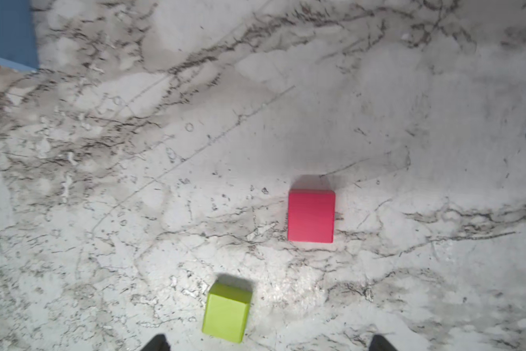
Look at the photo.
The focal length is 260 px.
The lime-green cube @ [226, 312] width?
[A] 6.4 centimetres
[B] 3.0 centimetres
B
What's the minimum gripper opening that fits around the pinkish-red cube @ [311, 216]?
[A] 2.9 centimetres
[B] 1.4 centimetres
A
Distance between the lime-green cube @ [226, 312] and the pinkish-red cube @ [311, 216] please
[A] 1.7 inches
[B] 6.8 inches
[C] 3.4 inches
C
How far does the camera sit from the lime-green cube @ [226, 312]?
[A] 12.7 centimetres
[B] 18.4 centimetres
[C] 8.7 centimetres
B
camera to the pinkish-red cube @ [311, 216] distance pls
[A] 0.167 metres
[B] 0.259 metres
A
